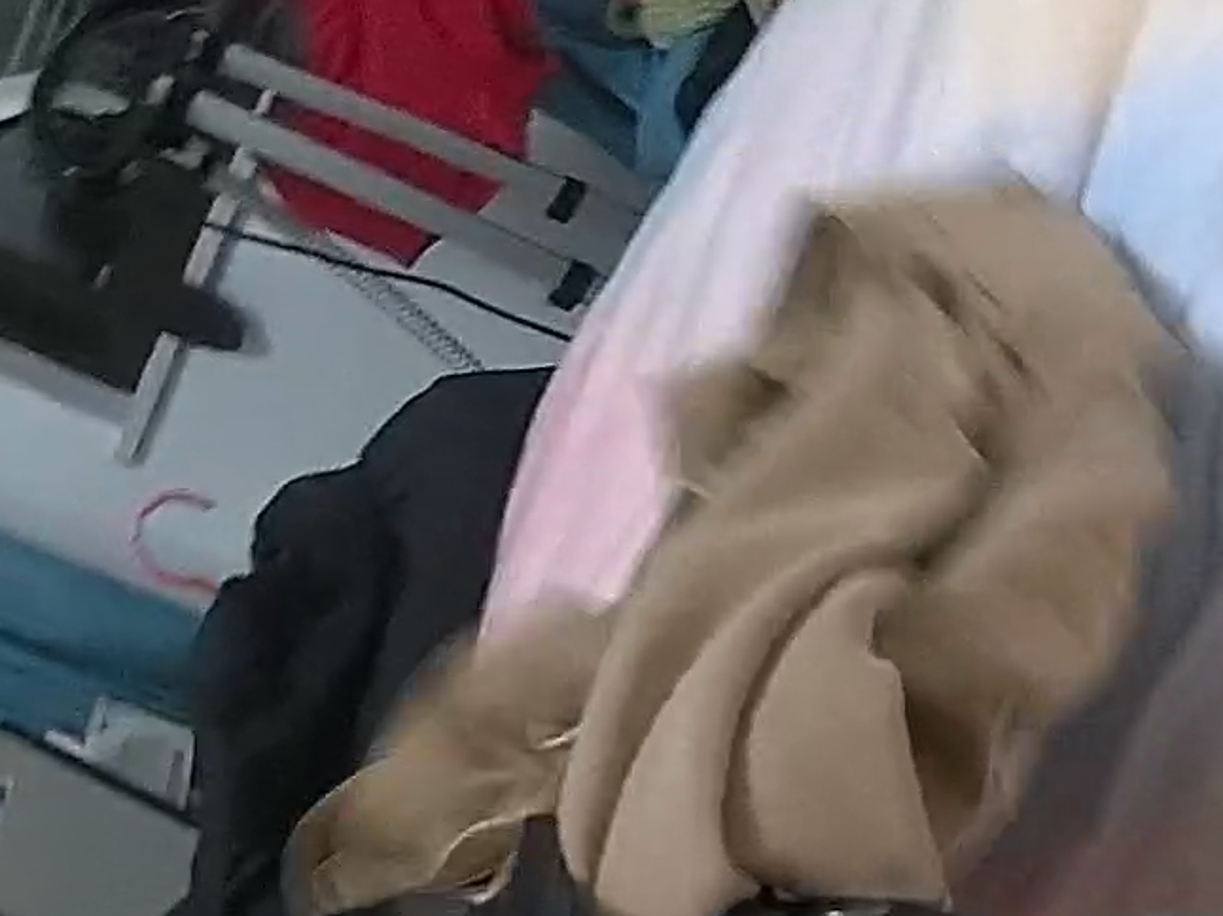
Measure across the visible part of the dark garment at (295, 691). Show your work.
Actual size ≈ 34.3 cm
Opposite edges: (192, 869), (481, 374)
Apparent size = √((481 - 192)² + (869 - 374)²) = 573 px
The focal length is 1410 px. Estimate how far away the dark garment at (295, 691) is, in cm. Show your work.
Depth = focal length · actual size / apparent size = 1410 · 34.3 / 573 = 84.4 cm
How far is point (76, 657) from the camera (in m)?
2.000
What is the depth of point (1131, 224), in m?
0.414
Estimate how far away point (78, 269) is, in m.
1.967
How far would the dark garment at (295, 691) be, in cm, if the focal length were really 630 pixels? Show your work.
Depth = focal length · actual size / apparent size = 630 · 34.3 / 573 = 37.7 cm
